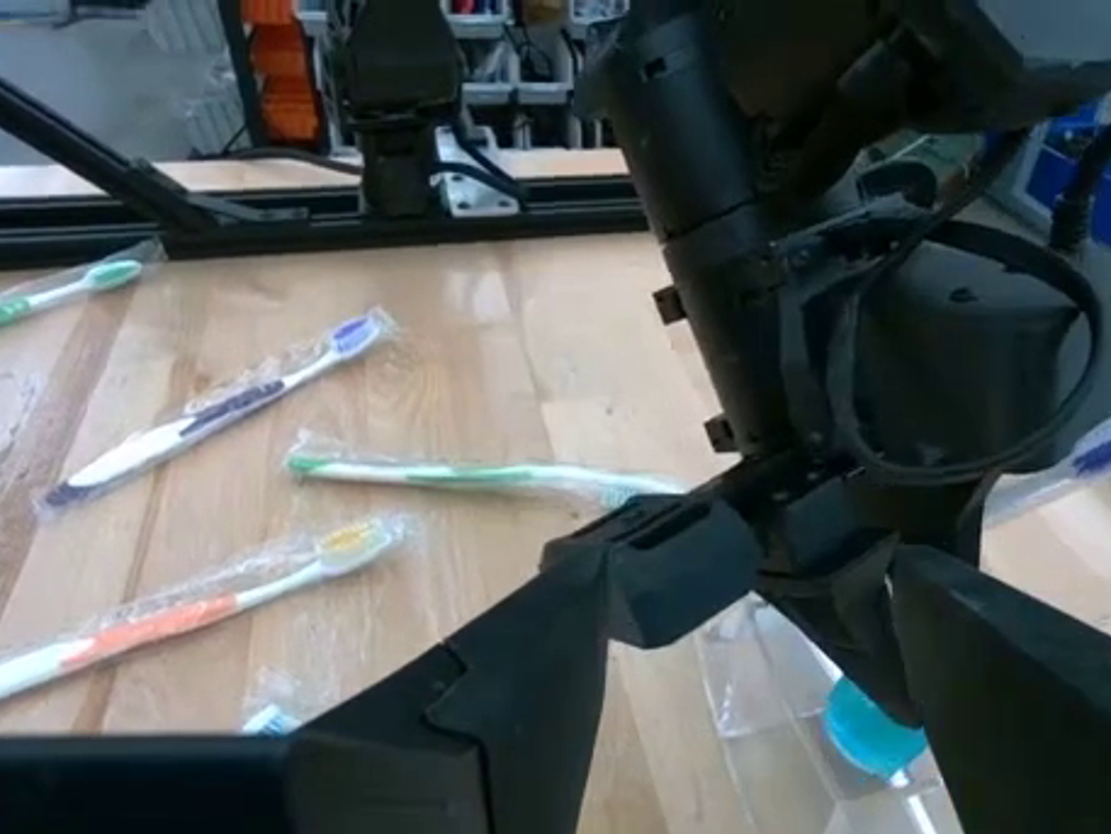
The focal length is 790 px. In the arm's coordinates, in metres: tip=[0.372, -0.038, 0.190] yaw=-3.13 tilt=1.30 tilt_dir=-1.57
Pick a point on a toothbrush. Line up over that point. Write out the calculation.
Toothbrush: pixel (356, 545)
Going straight down, the gripper lands: below the picture
Gap right in the picture ≈ -0.141 m
Gap up in the picture ≈ 0.168 m
Picture right, in the arm's axes = (cos(yaw), sin(yaw)) = (cos(-3.13), sin(-3.13)) = (-1.000, -0.012)
Picture up, in the arm's axes = (-sin(yaw), cos(yaw)) = (0.012, -1.000)
Move = gap right × picture right + gap up × picture up = -0.141 × (-1.000, -0.012) + 0.168 × (0.012, -1.000) = (0.143, -0.166) m
Target = tip + move = (0.372, -0.038) + (0.143, -0.166) = (0.515, -0.204) m
Length of the move = √(0.143² + (-0.166)²) = 0.219 m
Lined up before the move (within 0.02 m)? 0.219 ≥ 0.02, so no
